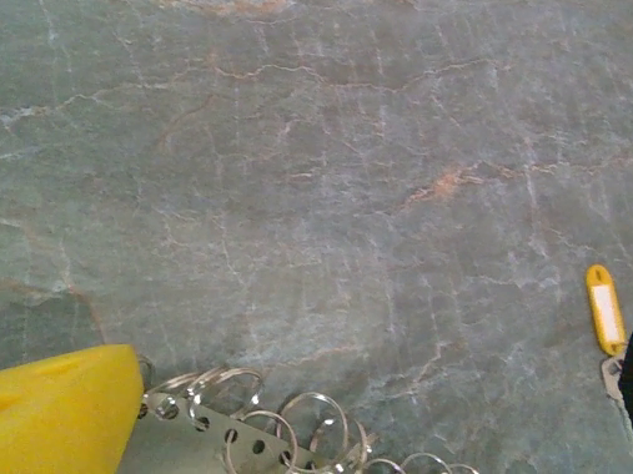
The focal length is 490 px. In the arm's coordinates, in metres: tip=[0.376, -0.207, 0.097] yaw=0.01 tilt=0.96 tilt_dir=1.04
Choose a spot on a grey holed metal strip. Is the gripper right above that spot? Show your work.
Grey holed metal strip: at (250, 439)
Going straight down, the gripper lands at: (229, 353)
Offset right in the picture ≈ 0.009 m
Offset up in the picture ≈ -0.026 m
Picture right, in the arm's axes = (cos(yaw), sin(yaw)) = (cos(0.01), sin(0.01)) = (1.000, 0.010)
Picture up, in the arm's axes = (-sin(yaw), cos(yaw)) = (-0.010, 1.000)
Move = offset right · picture right + offset up · picture up = 0.009 · (1.000, 0.010) + (-0.026) · (-0.010, 1.000) = (0.009, -0.026) m
New position = tip + move = (0.376, -0.207) + (0.009, -0.026) = (0.385, -0.233) m
Distance to move = √(0.009² + (-0.026)²) = 0.028 m
Lined up (within 0.02 m)? 0.028 ≥ 0.02, so no
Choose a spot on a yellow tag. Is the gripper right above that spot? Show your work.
Yellow tag: at (608, 321)
Going straight down, the gripper lands at: (229, 353)
Offset right in the picture ≈ 0.207 m
Offset up in the picture ≈ 0.013 m
Picture right, in the arm's axes = (cos(yaw), sin(yaw)) = (cos(0.01), sin(0.01)) = (1.000, 0.010)
Picture up, in the arm's axes = (-sin(yaw), cos(yaw)) = (-0.010, 1.000)
Move = offset right · picture right + offset up · picture up = 0.207 · (1.000, 0.010) + 0.013 · (-0.010, 1.000) = (0.207, 0.015) m
New position = tip + move = (0.376, -0.207) + (0.207, 0.015) = (0.583, -0.192) m
Distance to move = √(0.207² + 0.015²) = 0.208 m
Lined up (within 0.02 m)? 0.208 ≥ 0.02, so no
